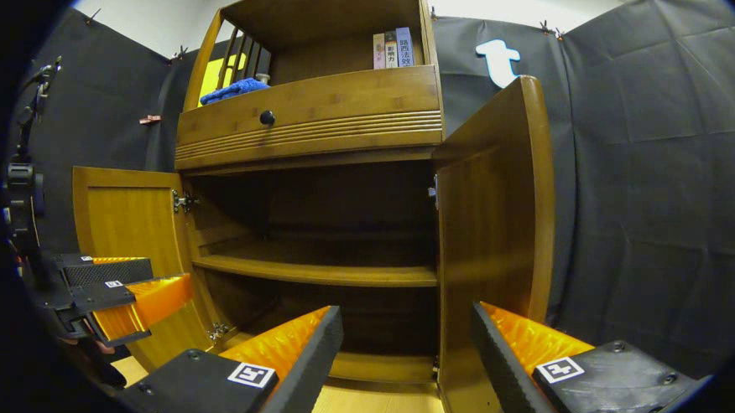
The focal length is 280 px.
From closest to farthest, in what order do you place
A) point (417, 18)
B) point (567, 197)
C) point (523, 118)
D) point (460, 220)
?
1. point (523, 118)
2. point (460, 220)
3. point (417, 18)
4. point (567, 197)

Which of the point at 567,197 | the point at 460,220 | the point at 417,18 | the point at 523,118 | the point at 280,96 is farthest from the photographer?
the point at 567,197

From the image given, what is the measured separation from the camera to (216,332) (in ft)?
1.802

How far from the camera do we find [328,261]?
55.1 cm

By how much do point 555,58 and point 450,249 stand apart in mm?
1228

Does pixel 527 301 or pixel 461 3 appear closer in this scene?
pixel 527 301

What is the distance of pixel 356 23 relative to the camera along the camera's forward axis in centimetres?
68.5

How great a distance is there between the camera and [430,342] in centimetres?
60.0

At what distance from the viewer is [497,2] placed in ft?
2.787

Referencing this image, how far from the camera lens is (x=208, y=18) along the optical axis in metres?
1.021

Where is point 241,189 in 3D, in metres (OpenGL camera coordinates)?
(-0.382, 0.050, -0.746)

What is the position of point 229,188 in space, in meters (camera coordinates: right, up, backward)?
(-0.396, 0.049, -0.695)

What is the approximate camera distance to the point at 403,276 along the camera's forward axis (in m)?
0.440

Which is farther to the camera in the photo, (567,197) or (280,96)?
(567,197)

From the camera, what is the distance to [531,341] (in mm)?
86

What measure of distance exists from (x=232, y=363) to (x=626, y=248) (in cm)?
105.1

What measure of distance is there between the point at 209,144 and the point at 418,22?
0.747 m

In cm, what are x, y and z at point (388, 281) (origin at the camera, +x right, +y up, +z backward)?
(3.1, -14.1, -42.5)

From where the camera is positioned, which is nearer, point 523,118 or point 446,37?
point 523,118

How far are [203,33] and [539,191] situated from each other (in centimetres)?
178.2

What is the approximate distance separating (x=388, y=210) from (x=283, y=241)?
1.109ft

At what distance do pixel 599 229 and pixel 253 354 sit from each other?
109.6 centimetres

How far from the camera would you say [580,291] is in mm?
782
